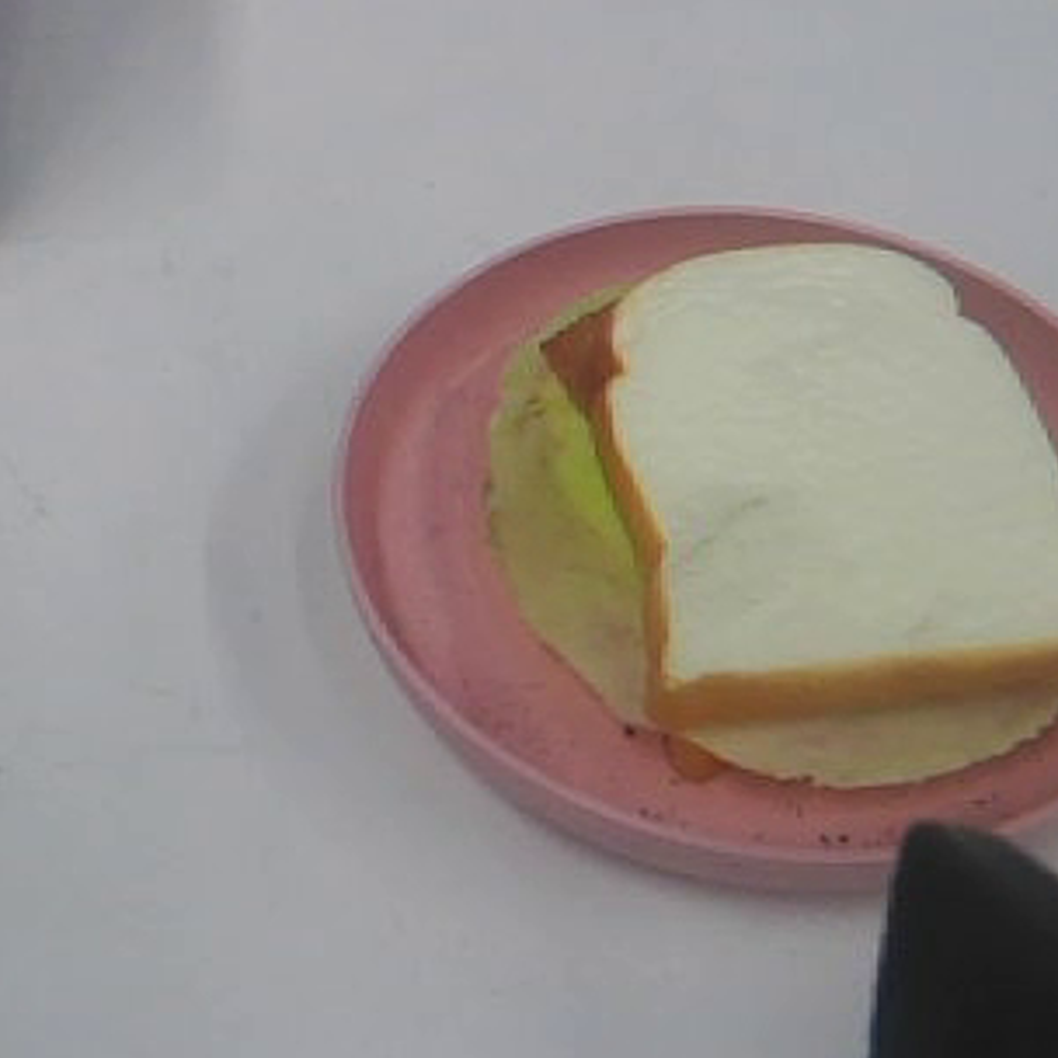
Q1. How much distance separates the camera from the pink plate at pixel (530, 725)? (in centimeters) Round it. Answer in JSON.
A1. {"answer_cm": 42}

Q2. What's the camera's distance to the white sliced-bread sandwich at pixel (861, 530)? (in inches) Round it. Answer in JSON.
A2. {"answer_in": 16}

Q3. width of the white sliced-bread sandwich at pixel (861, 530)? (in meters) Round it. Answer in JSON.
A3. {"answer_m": 0.10}

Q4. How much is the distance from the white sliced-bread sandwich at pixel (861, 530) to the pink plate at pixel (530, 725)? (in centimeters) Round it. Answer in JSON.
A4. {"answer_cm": 9}

